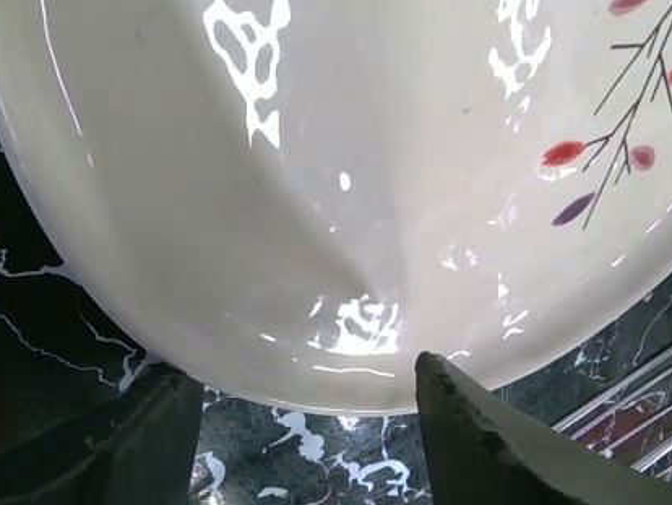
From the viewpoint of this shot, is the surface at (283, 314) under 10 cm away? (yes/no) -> no
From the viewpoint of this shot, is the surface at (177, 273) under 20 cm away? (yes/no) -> yes
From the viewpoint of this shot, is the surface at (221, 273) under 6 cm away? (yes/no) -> no
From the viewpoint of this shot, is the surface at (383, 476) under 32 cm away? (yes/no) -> yes
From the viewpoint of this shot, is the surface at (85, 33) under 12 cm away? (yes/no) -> yes
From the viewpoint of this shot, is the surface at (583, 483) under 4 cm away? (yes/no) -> no
